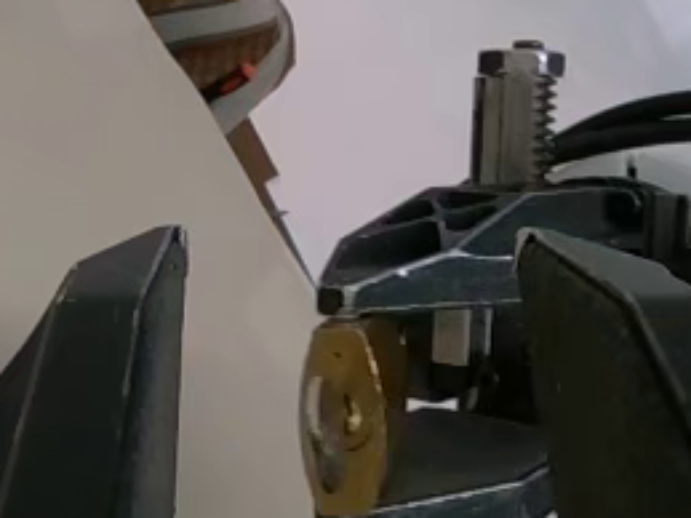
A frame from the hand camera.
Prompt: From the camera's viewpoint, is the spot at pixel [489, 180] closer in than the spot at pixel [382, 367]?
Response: No.

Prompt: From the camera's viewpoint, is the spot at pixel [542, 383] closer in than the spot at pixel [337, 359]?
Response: Yes.

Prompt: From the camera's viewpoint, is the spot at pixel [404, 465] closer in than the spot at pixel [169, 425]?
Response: No.

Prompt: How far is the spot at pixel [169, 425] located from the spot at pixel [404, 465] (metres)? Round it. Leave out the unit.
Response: 0.06

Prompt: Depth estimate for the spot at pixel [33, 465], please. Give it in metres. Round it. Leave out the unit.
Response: 0.07

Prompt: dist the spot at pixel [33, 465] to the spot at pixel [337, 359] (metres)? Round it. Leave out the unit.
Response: 0.07

